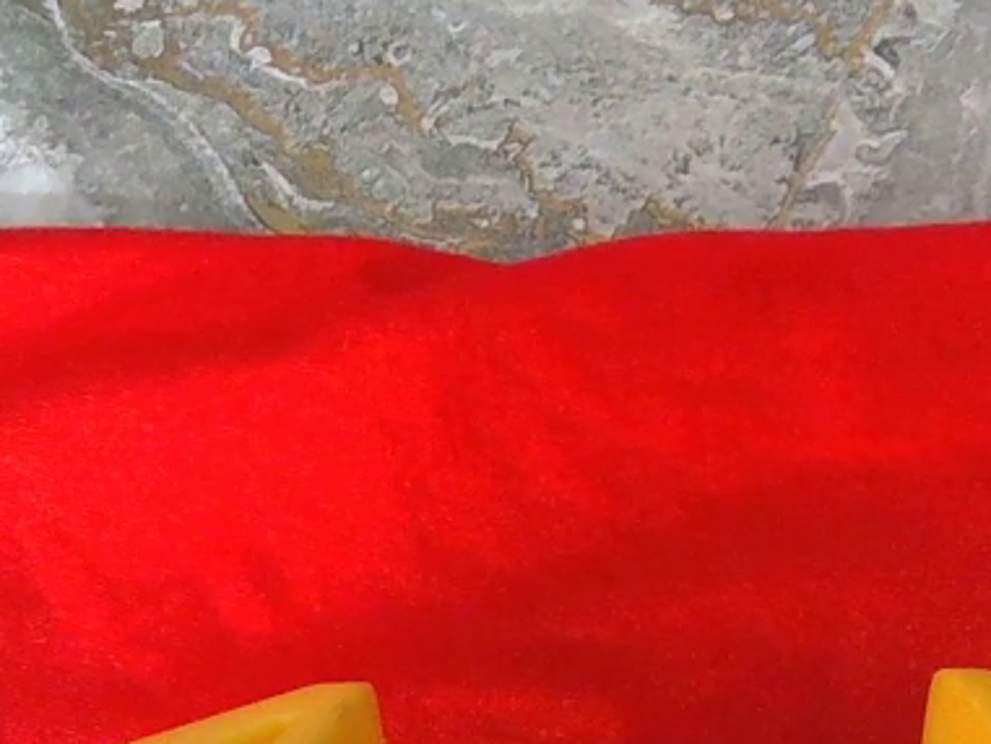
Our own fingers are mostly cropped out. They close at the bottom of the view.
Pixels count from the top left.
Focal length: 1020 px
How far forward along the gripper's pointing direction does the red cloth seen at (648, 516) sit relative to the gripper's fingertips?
Approximately 3.1 centimetres
